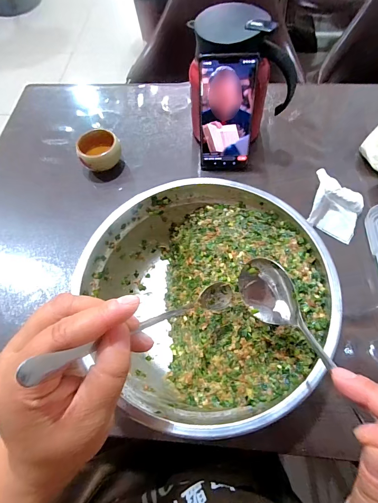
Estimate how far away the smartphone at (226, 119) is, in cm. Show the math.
Opposite edges: (229, 55), (230, 169)
Real size across the line of sight ~ 16.3 cm
Apparent size = sqrt((230 - 229)**2 + (169 - 55)**2) = 114 px
Focal length ~ 300 px
Distance from the camera = focal length * real size / apparent size = 300 * 16.3 / 114 = 42.9 cm
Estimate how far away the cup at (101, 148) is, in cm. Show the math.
Opposite edges: (76, 151), (121, 151)
Real size across the line of sight ~ 7.3 cm
Apparent size = 121 - 76 = 45 px
Distance from the camera = focal length * real size / apparent size = 300 * 7.3 / 45 = 48.7 cm
